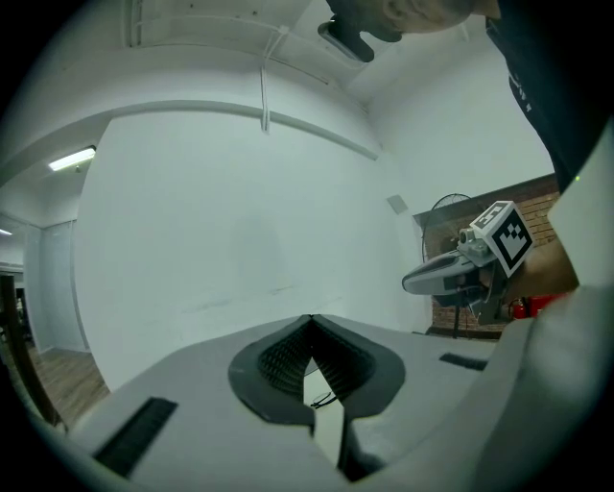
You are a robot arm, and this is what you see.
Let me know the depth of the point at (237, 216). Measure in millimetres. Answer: The depth is 640 mm.
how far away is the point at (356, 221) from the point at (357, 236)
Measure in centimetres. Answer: Around 12.1 cm.
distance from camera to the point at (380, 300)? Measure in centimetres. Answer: It's 109.9 cm away.
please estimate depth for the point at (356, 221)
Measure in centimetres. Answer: About 107.4 cm from the camera.
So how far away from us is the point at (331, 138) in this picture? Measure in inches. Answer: About 43.5 in from the camera.
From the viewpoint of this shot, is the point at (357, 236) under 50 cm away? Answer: no
